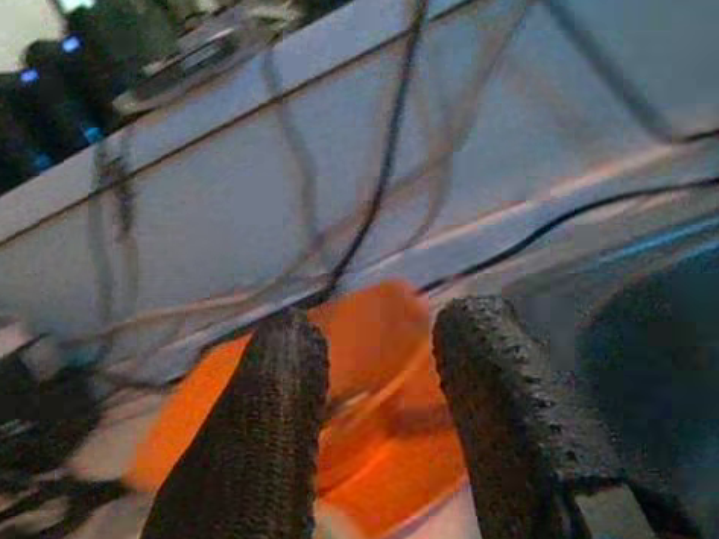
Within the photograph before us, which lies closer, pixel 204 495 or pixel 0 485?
pixel 204 495

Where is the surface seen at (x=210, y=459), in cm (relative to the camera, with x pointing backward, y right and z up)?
(-6.7, -1.7, -2.1)

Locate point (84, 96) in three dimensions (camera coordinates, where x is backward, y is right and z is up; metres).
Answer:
(-0.576, -0.262, 0.163)

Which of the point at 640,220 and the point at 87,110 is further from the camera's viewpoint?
the point at 87,110

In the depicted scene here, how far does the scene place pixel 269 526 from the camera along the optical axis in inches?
2.34

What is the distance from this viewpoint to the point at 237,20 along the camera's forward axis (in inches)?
17.76

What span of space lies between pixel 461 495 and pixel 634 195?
11.89 inches

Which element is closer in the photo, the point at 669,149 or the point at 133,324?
the point at 669,149

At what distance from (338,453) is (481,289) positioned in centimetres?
20.8

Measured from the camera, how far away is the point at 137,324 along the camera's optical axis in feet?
1.928

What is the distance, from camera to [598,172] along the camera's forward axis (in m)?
0.494

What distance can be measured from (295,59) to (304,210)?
0.394ft

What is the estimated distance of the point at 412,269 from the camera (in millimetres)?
528

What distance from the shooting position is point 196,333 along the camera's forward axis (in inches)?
22.87

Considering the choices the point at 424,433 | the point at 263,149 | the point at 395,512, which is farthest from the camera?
the point at 263,149

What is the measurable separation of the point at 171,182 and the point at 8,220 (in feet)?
0.556

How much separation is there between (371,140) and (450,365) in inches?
16.42

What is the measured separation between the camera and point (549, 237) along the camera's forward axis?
0.499m

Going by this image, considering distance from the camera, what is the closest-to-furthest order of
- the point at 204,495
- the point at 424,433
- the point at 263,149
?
the point at 204,495 < the point at 424,433 < the point at 263,149

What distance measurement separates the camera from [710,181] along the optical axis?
18.35 inches

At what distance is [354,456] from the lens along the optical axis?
13.06 inches

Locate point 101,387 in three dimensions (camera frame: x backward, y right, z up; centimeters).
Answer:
(-59.8, -26.1, -12.0)

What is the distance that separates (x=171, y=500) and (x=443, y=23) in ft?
1.478
